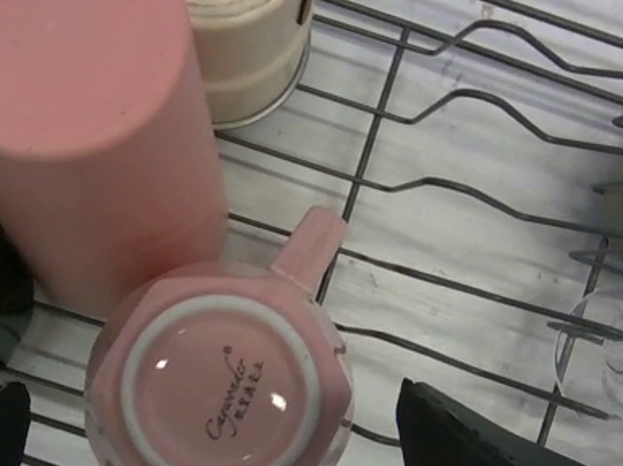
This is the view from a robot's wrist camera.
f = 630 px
Prompt: With the salmon tumbler as reference, answer right or left: where is the pink mug in the image?
Response: right

Prompt: To bring the salmon tumbler over to the pink mug, does the robot need to move it down or up in the image?
Response: down

